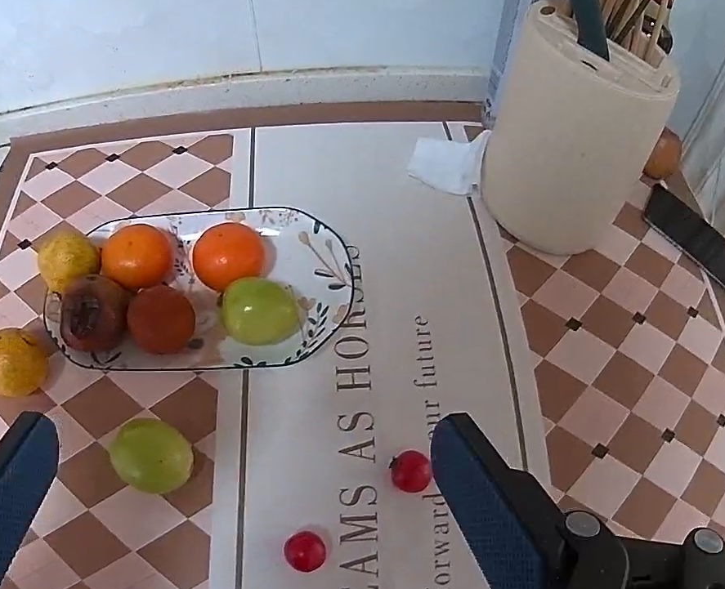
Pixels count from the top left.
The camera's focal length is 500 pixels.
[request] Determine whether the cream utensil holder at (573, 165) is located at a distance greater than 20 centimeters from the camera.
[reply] yes
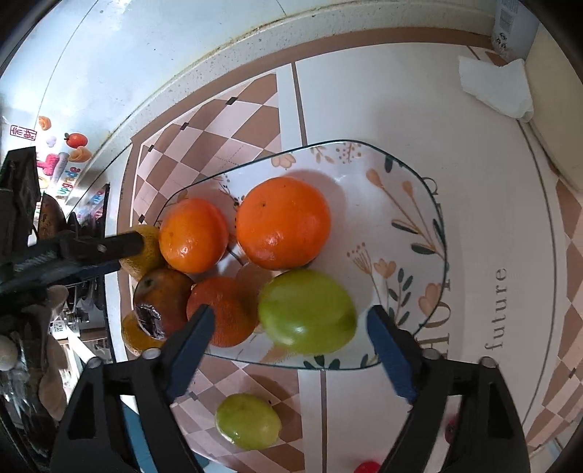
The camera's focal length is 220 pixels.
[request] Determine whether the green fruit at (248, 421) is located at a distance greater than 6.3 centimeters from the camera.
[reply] yes
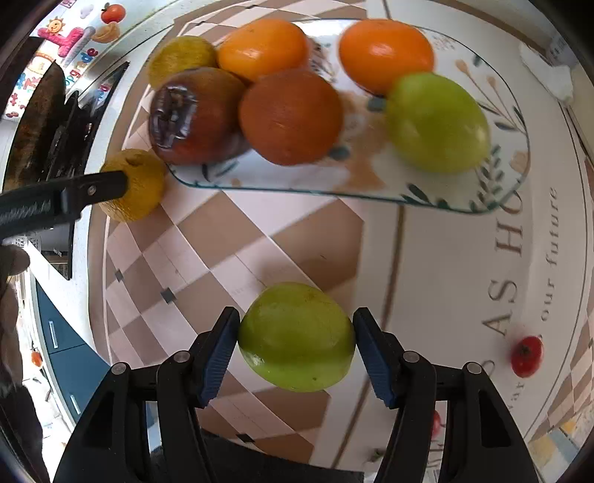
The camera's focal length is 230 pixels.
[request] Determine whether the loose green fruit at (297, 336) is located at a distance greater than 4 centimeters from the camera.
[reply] yes
